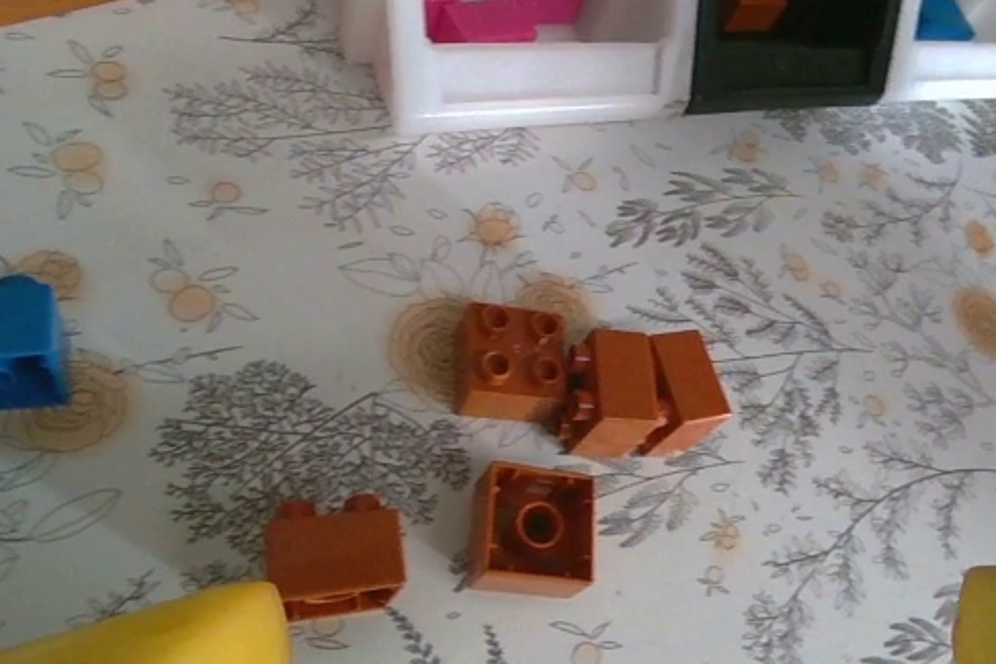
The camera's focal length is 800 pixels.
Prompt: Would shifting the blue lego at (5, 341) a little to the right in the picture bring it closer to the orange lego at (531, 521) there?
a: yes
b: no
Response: a

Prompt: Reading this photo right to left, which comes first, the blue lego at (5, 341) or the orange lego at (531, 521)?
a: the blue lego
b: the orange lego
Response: b

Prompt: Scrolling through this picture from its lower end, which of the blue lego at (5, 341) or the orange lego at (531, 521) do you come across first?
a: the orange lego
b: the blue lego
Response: a

